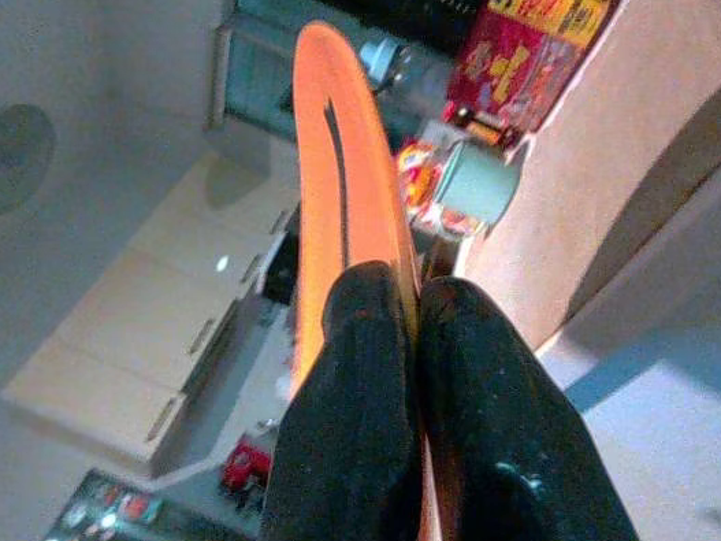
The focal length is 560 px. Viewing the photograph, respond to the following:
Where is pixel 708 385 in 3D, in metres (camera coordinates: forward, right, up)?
(0.296, 0.188, -0.062)

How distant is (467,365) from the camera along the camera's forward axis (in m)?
0.068

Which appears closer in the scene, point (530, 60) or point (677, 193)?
point (677, 193)

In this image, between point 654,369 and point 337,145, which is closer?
point 337,145

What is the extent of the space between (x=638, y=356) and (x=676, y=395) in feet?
0.134

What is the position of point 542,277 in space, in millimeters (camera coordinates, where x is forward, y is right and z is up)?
(384, 127, -4)

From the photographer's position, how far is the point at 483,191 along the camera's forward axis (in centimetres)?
59.2

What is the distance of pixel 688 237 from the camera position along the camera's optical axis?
236 mm

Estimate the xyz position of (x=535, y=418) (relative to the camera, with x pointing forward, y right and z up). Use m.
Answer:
(0.062, 0.020, -0.017)

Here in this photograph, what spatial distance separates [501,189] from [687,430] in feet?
1.043

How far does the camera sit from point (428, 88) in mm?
750

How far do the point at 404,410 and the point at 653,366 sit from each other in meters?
0.281

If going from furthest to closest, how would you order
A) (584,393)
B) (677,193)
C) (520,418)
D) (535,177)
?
(535,177) > (584,393) > (677,193) > (520,418)

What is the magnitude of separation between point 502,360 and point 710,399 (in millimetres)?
302

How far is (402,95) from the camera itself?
2.540 feet

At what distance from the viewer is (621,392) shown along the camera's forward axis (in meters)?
0.322

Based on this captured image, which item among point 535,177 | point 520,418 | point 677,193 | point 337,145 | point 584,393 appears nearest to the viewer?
point 520,418

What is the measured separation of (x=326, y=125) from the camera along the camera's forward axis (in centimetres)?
20.7

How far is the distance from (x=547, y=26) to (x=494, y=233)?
221 millimetres

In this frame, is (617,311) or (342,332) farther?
(617,311)

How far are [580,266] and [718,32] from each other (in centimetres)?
13.8

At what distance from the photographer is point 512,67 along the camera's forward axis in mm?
570

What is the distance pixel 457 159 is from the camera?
59.7cm
